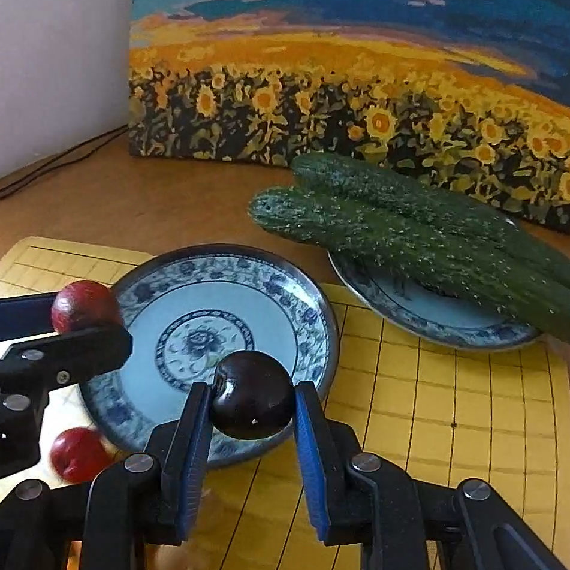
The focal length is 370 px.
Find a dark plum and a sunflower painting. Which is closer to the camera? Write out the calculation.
Dark plum: at (253, 395), depth ~ 10.7 cm
Sunflower painting: at (362, 69), depth ~ 27.1 cm
Compare the depths: 10.7 < 27.1
Closer: dark plum
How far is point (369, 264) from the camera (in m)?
0.234
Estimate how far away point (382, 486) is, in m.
0.068
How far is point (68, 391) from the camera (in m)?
0.195
